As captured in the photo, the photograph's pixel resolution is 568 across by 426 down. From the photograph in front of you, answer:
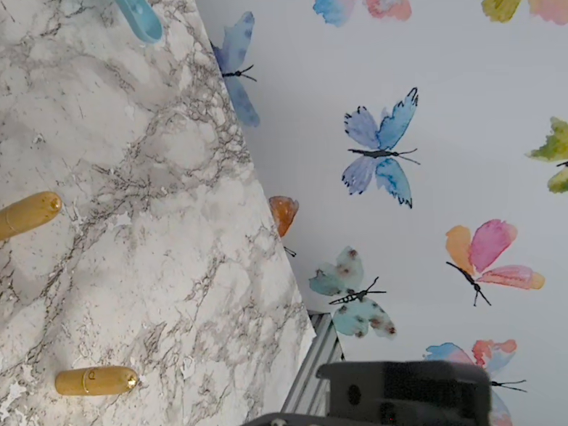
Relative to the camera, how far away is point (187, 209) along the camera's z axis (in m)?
0.527

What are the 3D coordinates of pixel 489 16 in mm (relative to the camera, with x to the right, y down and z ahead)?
(207, -195, 655)

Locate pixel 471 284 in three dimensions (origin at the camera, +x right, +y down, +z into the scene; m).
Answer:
(0.240, 0.098, 0.762)

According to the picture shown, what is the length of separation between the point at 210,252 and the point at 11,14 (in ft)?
0.979

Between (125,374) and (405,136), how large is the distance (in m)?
0.520

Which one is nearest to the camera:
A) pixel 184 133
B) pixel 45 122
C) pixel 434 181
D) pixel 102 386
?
pixel 102 386

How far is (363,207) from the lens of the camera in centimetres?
76.4

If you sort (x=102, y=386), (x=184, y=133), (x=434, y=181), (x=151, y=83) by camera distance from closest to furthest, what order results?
(x=102, y=386)
(x=151, y=83)
(x=184, y=133)
(x=434, y=181)

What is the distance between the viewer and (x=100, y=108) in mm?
435

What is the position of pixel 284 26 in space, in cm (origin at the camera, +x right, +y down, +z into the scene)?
(-1.0, -22.7, 70.9)

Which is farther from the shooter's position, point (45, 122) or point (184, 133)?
point (184, 133)

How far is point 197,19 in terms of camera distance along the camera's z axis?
2.093 ft

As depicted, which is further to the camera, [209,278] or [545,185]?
[545,185]

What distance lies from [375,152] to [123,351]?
45.8 centimetres

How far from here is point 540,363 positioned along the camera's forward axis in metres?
0.776

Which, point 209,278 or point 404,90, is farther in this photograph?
point 404,90

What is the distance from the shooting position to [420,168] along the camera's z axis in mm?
728

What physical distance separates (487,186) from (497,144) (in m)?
0.050

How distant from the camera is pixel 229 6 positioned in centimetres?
71.6

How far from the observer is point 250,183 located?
68.0cm

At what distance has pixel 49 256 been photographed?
342 millimetres

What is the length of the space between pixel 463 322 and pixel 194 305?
1.447 feet

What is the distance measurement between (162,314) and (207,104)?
270 mm
